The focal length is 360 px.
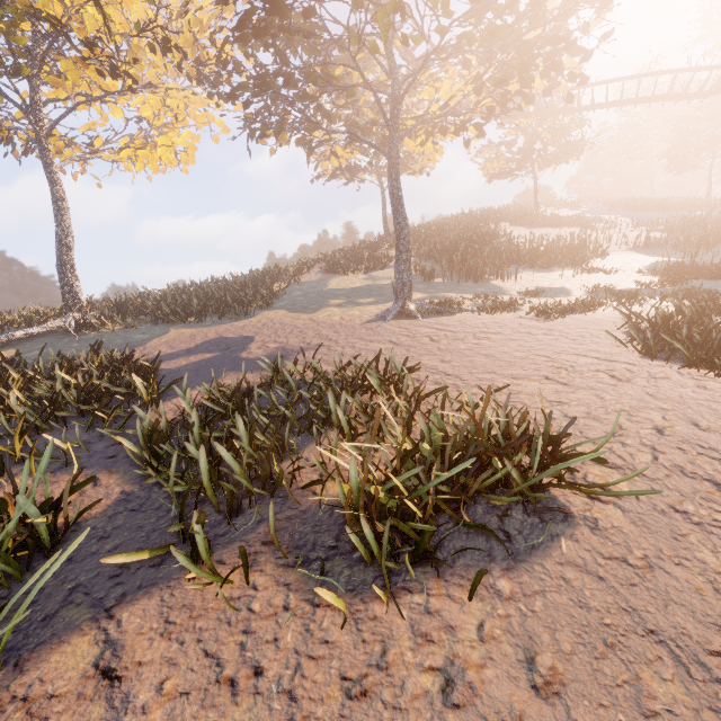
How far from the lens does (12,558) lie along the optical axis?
149 inches

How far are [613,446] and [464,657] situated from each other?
386 cm

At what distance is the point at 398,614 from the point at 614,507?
285cm

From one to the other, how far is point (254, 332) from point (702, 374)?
1312cm

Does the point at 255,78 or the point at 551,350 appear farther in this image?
the point at 255,78

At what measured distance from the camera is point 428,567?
3.54 metres

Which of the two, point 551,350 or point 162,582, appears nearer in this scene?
point 162,582

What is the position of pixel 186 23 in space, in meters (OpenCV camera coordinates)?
(-6.29, -12.19, 13.02)

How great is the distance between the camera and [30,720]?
102 inches

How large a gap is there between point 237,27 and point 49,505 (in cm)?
1345

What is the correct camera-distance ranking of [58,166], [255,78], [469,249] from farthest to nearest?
1. [469,249]
2. [58,166]
3. [255,78]

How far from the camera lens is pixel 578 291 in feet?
52.8

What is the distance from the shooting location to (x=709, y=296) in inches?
511

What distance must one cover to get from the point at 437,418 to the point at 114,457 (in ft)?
17.8

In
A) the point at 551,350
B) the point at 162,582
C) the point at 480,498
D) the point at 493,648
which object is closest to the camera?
the point at 493,648

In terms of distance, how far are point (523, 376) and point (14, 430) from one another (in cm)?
1020

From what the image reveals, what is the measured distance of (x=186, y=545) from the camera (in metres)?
4.05

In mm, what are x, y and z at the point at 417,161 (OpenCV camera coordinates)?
(4355, -15220, 27594)

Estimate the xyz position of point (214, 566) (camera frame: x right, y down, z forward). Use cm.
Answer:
(-152, 214, 374)

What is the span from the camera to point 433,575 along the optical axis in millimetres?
3467

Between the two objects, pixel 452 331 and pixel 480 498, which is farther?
pixel 452 331

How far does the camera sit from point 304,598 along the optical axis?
331 cm

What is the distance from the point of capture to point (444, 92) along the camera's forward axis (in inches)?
765
